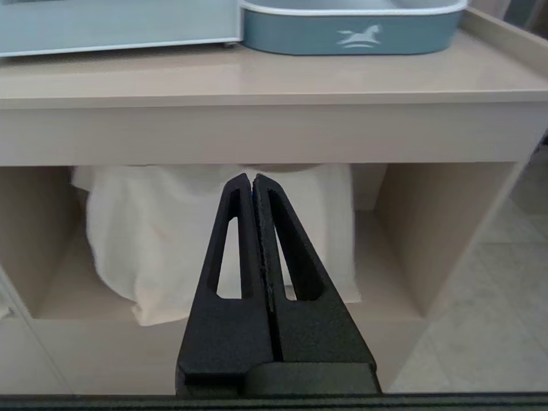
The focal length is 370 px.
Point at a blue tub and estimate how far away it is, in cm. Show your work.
Position in the image: (314, 27)
Endpoints: (244, 27), (456, 27)
Size in the image = 456 - 244 = 212 px
Real size ≈ 30.3 cm
Depth = focal length × real size / size in the image = 370 × 30.3 / 212 = 52.9 cm
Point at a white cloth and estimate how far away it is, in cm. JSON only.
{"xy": [152, 201], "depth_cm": 68.2}
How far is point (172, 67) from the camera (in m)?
0.505
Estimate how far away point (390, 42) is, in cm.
52.1
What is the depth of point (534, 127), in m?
0.469
